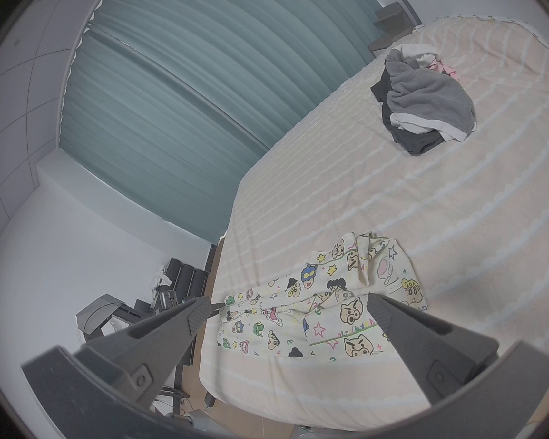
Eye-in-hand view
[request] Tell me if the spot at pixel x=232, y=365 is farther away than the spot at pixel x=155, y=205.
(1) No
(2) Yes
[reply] (1)
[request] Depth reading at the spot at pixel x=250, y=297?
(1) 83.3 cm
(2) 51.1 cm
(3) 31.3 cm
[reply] (2)
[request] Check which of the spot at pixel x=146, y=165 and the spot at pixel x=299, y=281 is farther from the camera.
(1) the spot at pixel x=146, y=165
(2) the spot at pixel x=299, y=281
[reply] (1)
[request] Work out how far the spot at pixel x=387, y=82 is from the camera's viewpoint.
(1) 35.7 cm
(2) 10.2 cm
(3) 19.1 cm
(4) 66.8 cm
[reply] (1)
